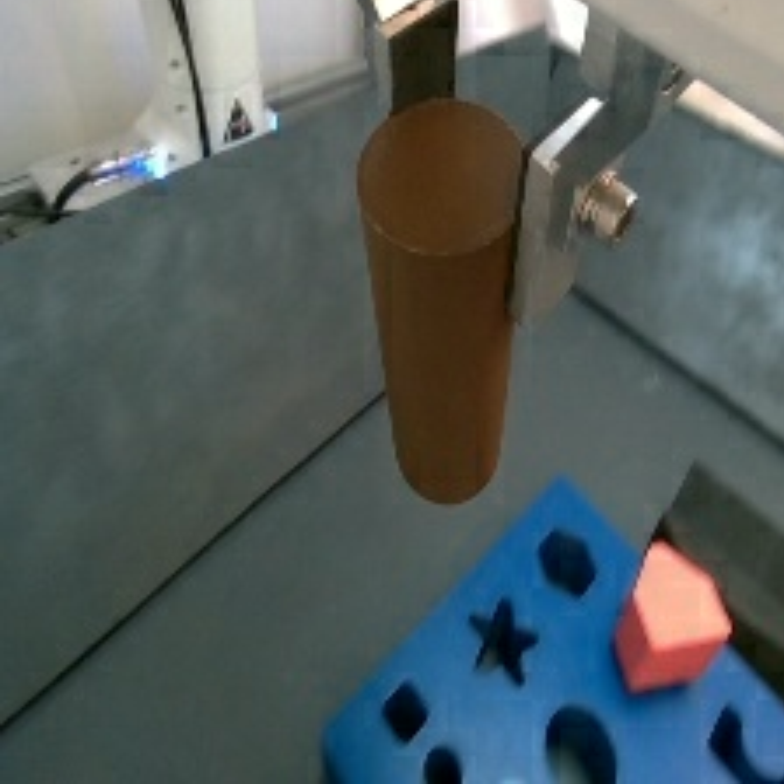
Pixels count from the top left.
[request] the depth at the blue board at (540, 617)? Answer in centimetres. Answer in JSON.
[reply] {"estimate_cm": 36.6}
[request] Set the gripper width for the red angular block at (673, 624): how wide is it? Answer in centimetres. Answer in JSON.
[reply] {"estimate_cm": 5.7}
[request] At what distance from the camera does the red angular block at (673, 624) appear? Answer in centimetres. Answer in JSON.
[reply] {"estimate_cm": 31.7}
